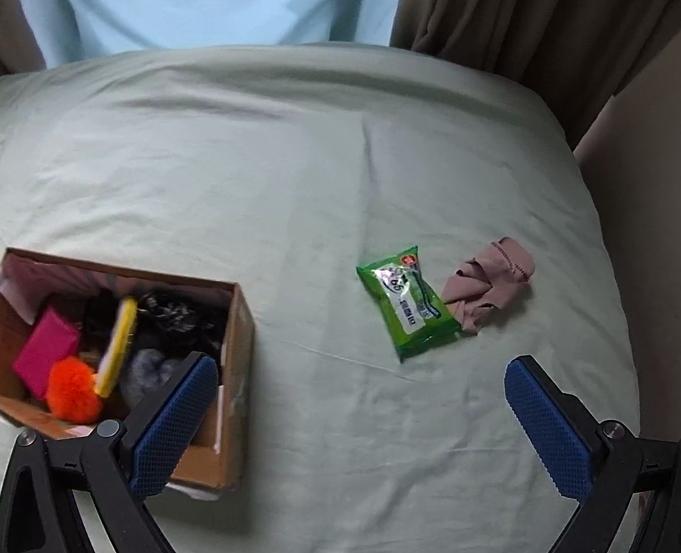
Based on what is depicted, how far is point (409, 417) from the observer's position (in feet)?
1.009

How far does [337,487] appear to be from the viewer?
27.3 centimetres

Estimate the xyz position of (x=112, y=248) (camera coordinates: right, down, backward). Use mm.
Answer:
(-280, -32, -353)

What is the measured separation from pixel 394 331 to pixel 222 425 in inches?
7.28

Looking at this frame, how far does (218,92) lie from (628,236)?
0.794 m

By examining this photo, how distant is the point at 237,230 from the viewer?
380 millimetres

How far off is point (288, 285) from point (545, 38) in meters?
0.715

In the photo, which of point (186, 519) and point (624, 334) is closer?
point (186, 519)

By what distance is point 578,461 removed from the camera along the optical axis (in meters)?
0.059

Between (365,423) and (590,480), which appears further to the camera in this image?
(365,423)

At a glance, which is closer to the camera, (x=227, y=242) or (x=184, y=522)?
(x=184, y=522)

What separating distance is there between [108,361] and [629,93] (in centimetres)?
94.0

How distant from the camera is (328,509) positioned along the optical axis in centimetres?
26.3

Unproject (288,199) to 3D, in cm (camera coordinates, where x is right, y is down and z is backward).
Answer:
(-6.3, -9.3, -40.3)

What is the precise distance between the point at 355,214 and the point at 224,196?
16.3 centimetres

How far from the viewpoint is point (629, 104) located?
456 mm

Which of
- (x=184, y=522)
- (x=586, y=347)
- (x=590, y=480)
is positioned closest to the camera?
(x=590, y=480)

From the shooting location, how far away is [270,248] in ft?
1.227

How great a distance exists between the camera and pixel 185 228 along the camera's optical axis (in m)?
0.374

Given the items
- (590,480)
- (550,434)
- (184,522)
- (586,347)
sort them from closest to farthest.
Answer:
1. (590,480)
2. (550,434)
3. (184,522)
4. (586,347)

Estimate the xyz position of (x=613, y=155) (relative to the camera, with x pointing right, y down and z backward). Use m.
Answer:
(0.580, -0.256, -0.528)

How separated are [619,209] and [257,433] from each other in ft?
2.444

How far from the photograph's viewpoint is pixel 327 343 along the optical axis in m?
0.334
